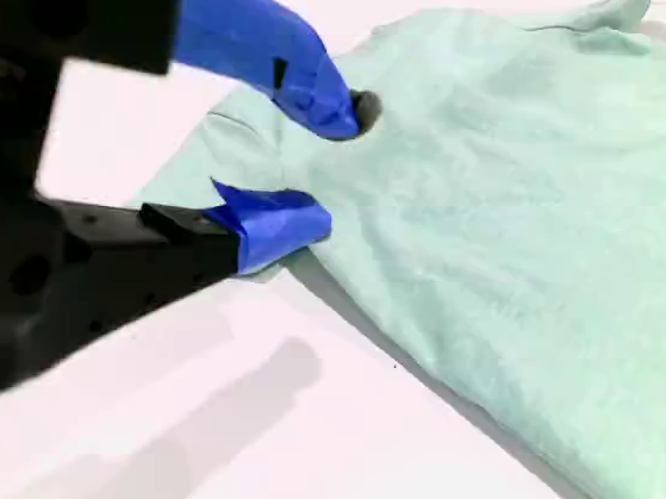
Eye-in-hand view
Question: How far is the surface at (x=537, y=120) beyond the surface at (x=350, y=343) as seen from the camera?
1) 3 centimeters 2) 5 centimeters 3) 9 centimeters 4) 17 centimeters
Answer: 2

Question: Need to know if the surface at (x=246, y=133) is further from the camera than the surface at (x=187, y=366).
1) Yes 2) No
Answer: 1

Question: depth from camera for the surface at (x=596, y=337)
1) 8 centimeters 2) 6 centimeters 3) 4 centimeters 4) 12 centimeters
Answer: 4

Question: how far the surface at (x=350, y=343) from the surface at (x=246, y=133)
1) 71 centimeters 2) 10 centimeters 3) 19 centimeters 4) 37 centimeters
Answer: 2

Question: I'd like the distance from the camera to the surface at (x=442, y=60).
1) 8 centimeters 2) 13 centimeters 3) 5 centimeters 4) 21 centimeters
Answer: 4

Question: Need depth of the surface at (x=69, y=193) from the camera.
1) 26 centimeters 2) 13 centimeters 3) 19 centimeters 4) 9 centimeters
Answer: 3

